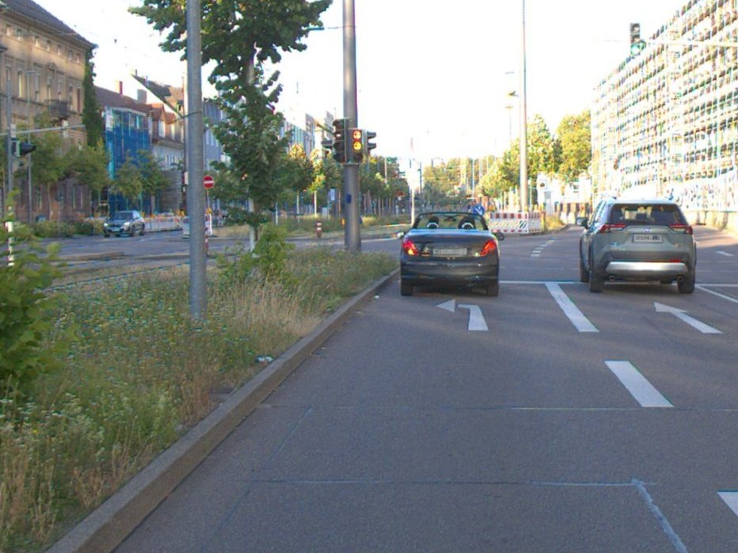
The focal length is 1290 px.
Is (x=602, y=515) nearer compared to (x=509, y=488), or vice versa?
(x=602, y=515)

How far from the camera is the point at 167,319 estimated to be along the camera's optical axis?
514 inches

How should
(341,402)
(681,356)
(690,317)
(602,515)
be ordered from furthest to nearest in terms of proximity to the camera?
(690,317) → (681,356) → (341,402) → (602,515)

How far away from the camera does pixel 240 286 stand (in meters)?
17.0

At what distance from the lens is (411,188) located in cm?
6221

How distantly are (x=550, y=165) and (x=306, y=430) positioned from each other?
57.6 m

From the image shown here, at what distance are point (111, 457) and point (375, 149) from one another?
26.8 metres

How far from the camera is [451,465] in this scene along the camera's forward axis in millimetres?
7823

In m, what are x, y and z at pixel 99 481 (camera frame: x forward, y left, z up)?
(6.58, 1.33, -0.97)

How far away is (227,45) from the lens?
17.7m

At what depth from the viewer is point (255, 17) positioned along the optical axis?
17911mm

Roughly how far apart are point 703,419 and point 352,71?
81.9 ft

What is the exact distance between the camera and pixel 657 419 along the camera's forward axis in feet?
30.5

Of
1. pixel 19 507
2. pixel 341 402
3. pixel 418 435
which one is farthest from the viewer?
pixel 341 402

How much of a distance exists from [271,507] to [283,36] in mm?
11328

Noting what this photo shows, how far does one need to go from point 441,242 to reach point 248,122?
4.99 m

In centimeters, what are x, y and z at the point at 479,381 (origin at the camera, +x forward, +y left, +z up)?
(1130, -98, -88)

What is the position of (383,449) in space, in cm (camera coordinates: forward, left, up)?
(819, -9, -104)

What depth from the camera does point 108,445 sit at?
24.5 feet

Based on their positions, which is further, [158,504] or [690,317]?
[690,317]

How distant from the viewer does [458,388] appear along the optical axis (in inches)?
428

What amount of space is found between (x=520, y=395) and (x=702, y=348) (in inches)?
165

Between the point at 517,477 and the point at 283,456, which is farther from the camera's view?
the point at 283,456
